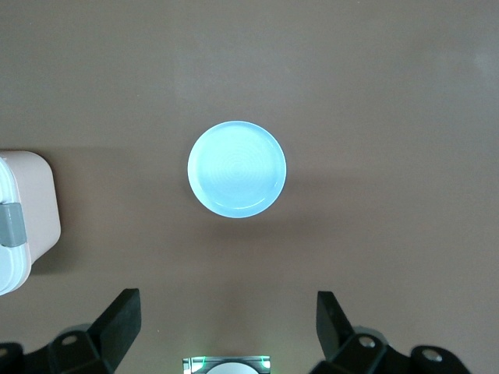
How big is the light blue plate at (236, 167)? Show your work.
True size ≈ 18.3 cm
Edge pixels: (188, 169), (285, 169)
Size in pixels = 285 - 188 = 97 px
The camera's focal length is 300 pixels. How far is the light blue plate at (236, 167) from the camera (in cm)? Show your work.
Depth = focal length · true size / size in pixels = 300 · 18.3 / 97 = 56.6 cm
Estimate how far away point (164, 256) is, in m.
0.622
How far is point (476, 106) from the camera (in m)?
0.571
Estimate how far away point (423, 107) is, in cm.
56.9
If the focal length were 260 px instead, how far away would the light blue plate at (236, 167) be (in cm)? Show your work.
Depth = focal length · true size / size in pixels = 260 · 18.3 / 97 = 49.1 cm
